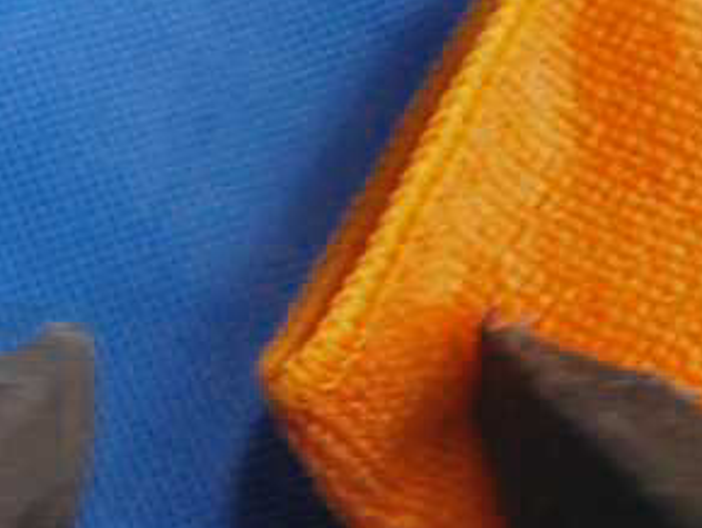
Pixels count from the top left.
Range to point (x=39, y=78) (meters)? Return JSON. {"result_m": 0.172}
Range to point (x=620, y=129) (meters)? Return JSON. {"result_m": 0.166}
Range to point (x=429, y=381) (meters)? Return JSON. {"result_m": 0.168}
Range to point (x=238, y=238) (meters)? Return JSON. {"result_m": 0.166}
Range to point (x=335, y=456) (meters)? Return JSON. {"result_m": 0.163}
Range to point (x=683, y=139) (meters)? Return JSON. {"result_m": 0.165}
